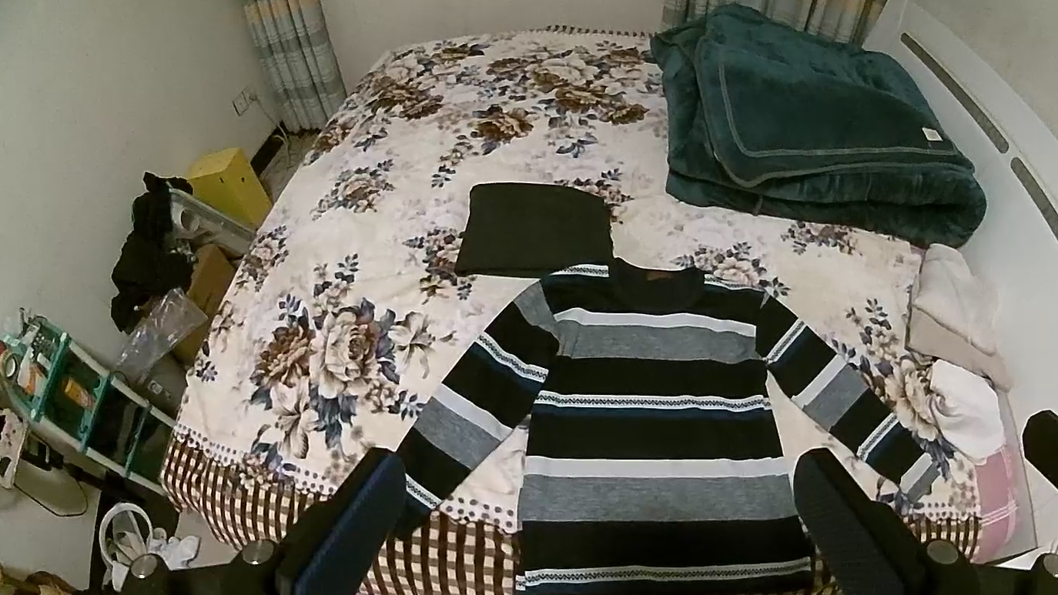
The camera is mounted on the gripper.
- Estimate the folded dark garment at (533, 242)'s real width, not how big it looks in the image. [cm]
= 30.1
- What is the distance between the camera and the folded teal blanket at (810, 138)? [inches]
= 35.3
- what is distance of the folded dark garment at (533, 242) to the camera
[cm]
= 93.1
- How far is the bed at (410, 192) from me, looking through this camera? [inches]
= 41.1
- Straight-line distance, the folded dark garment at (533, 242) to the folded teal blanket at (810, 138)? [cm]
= 63.7
